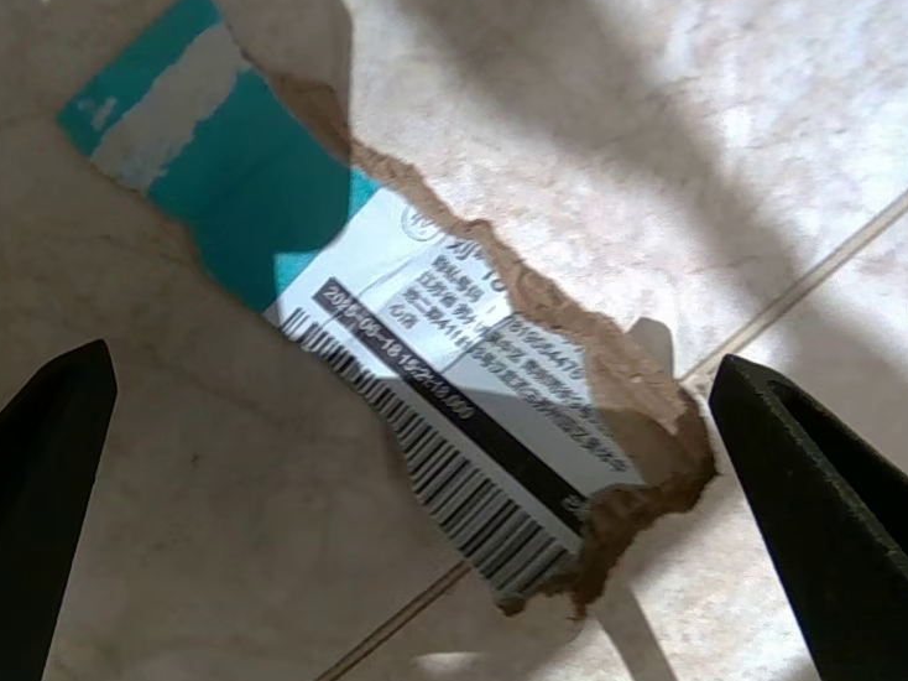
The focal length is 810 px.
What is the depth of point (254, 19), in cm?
12.6
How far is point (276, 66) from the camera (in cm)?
12.7
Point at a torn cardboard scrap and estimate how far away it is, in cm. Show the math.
Pixel: (548, 431)
Endpoints: (156, 24), (630, 540)
Size in pixels = sqrt((630 - 156)^2 + (540 - 24)^2) = 701 px
Physical size: about 10.4 cm
Distance from the camera = focal length * physical size / size in pixels = 810 * 10.4 / 701 = 12.0 cm
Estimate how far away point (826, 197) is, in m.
0.135
